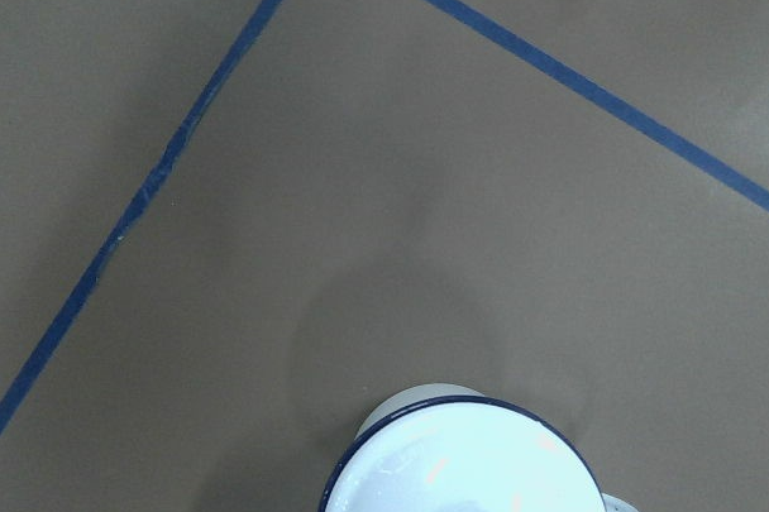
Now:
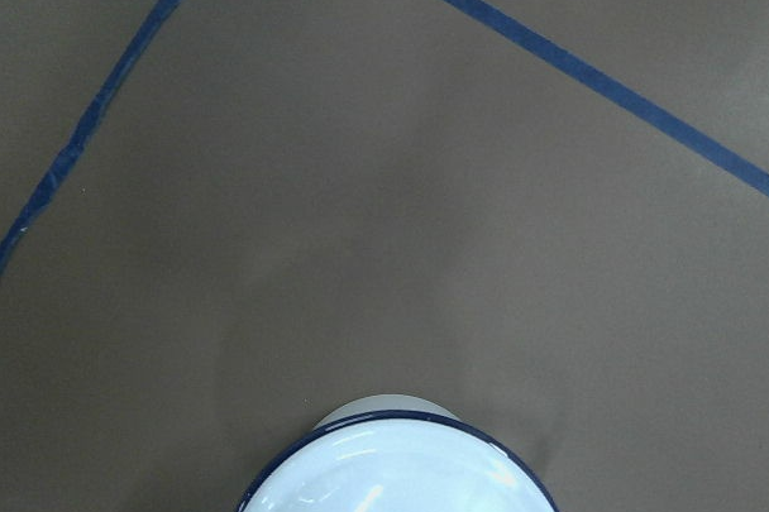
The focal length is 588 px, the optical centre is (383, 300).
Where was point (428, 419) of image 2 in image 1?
[488, 402]
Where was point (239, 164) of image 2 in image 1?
[308, 182]
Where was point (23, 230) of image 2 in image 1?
[120, 239]
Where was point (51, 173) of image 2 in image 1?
[143, 189]
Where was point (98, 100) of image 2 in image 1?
[184, 125]
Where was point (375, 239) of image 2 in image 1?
[426, 249]
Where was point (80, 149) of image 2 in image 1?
[169, 168]
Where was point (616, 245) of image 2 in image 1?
[638, 256]
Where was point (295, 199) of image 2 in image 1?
[357, 213]
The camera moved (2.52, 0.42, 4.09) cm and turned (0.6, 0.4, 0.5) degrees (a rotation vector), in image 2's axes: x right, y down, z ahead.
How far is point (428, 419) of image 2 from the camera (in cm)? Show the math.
Same point in image 1: (488, 402)
Lens distortion: small
Corrected for the turn = (488, 402) rotated by (-0.6, -0.4, -0.5) degrees = (485, 407)
Parallax in x = 485 - 428 = 57 px
Pixels from centre = 485 - 383 = 102 px
Depth = (focal length * move right - pixels from centre * move ahead) / parallax = (588 * 2.52 - 102 * 4.09) / 57 = (1481.76 - 417.18) / 57 = 1064.58 / 57 = 18.7 cm
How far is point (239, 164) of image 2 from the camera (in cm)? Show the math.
Same point in image 1: (308, 182)
Lens distortion: small
Corrected for the turn = (308, 182) rotated by (-0.6, -0.4, -0.5) degrees = (303, 189)
Parallax in x = 303 - 239 = 64 px
Pixels from centre = 303 - 383 = -80 px
Depth = (focal length * move right - pixels from centre * move ahead) / parallax = (588 * 2.52 - (-80) * 4.09) / 64 = (1481.76 - (-327.2)) / 64 = 1808.96 / 64 = 28.3 cm
